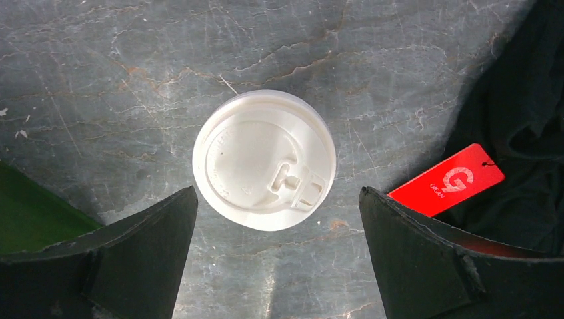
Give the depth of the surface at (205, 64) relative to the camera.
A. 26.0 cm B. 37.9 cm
A
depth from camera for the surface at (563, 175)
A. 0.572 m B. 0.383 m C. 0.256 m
C
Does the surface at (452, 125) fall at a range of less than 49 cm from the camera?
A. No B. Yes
B
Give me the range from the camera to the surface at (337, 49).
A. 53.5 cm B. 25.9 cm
B
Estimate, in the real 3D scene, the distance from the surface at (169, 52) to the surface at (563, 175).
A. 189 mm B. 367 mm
B
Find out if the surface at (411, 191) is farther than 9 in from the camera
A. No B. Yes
B
